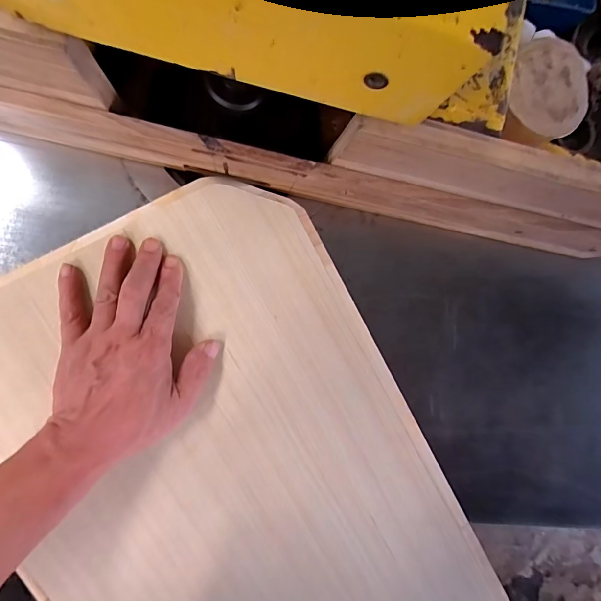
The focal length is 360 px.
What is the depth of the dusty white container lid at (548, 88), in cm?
24.2
